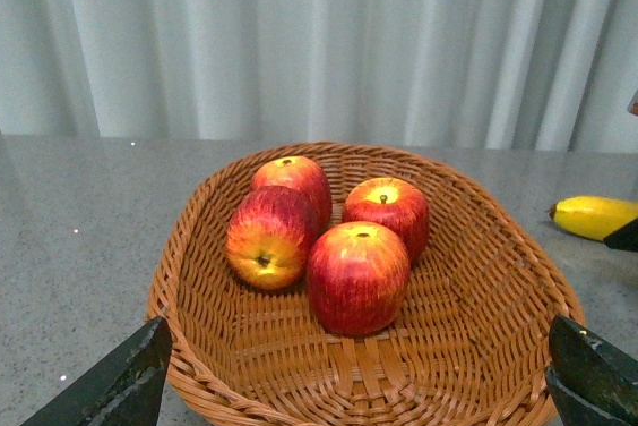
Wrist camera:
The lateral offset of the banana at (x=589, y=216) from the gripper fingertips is 25.8 centimetres to the right.
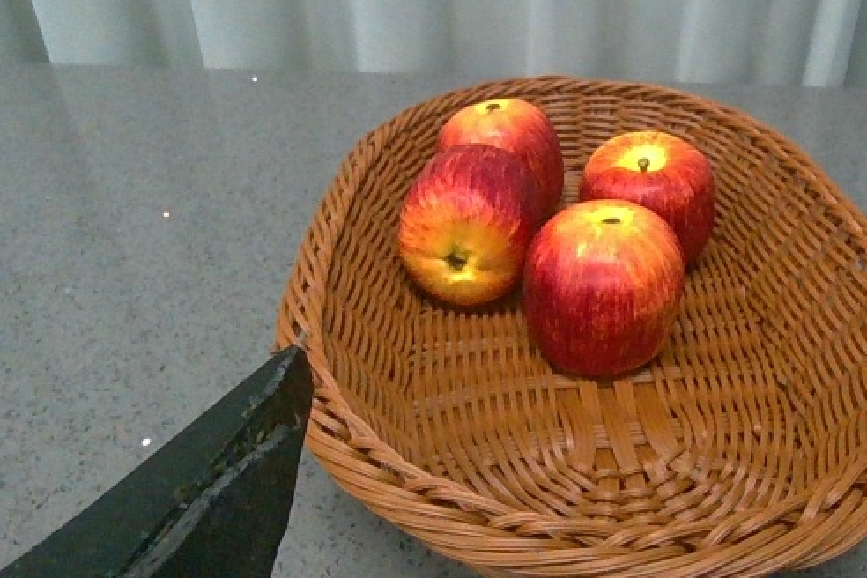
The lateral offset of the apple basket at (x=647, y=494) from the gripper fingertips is 3.2 centimetres to the right.
